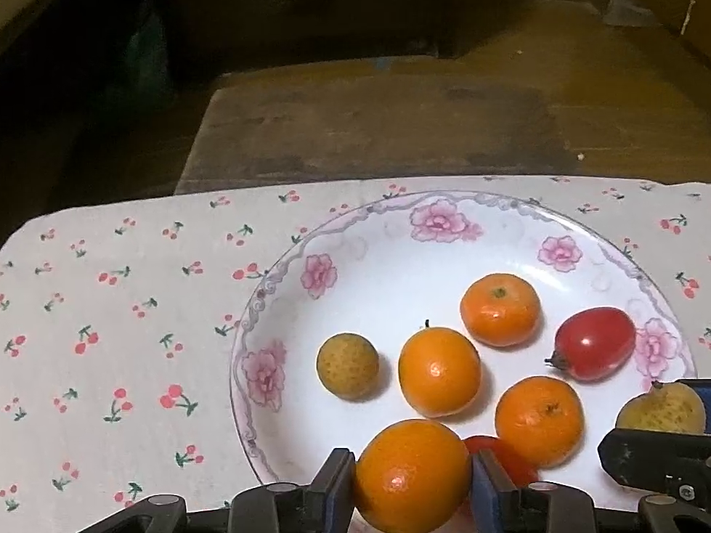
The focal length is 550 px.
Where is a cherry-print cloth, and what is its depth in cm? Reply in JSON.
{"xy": [78, 343], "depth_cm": 24.0}
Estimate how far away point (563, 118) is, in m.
0.860
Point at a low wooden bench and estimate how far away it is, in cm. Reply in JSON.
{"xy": [376, 129], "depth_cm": 37.3}
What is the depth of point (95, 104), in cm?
56.3
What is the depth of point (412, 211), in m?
0.261
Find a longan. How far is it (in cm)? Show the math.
Location: (348, 363)
Opposite edges: (347, 332), (347, 399)
Size in pixels = 399 - 332 = 67 px
Actual size ~ 2.7 cm
Distance = focal length * actual size / size in pixels = 550 * 2.7 / 67 = 22.2 cm
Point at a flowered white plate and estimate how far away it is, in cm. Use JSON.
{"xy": [441, 227], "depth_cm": 26.6}
